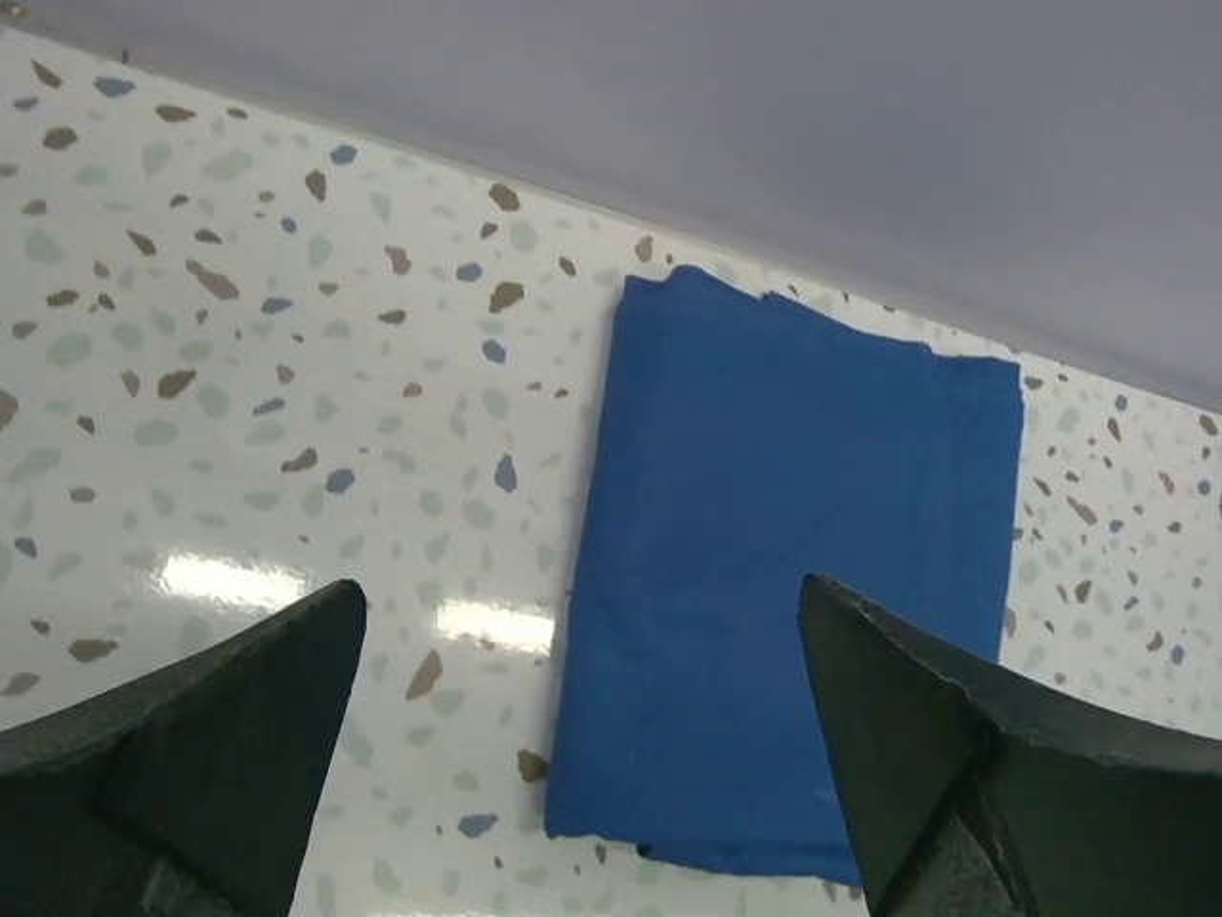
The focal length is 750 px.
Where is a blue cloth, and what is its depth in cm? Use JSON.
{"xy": [783, 444], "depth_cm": 44.7}
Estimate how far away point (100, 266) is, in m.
0.377
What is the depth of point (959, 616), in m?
0.478
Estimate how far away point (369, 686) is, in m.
0.372
